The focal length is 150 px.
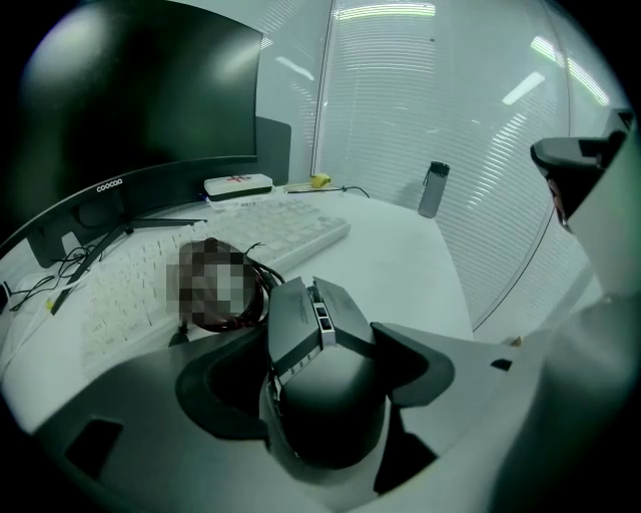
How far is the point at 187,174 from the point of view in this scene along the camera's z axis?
26.1 cm

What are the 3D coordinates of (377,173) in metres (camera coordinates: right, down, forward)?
(0.261, -0.370, 0.620)

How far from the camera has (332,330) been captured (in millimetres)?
89

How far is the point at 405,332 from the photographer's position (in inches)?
3.25

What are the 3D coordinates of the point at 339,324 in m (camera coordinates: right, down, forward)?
(0.013, 0.046, 0.094)

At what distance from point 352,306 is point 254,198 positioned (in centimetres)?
33.7

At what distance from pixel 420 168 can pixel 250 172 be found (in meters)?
0.652

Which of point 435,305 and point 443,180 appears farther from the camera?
point 443,180

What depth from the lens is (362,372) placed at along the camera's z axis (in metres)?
0.078

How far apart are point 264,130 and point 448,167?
2.049 feet

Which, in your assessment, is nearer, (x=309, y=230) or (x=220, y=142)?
(x=309, y=230)

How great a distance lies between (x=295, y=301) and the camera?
109 millimetres

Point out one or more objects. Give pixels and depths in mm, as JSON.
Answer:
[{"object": "black computer mouse", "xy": [327, 385], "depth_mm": 71}]

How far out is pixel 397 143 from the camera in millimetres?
516

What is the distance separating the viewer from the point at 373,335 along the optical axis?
9.1cm

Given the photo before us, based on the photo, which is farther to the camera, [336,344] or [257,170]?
[257,170]

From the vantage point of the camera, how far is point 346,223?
0.825 ft

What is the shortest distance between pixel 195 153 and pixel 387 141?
2.247ft
